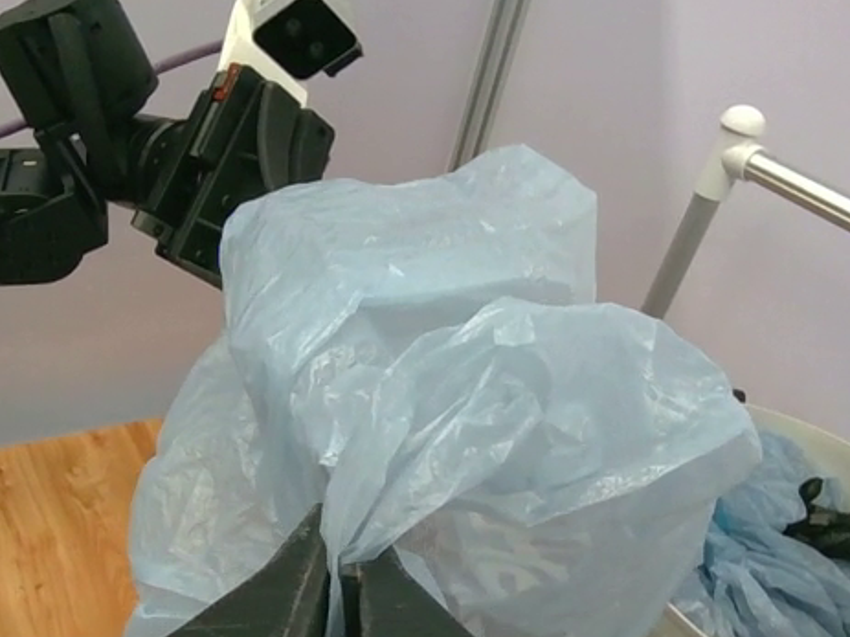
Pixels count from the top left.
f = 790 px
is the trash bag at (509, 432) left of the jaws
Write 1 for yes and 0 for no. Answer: 0
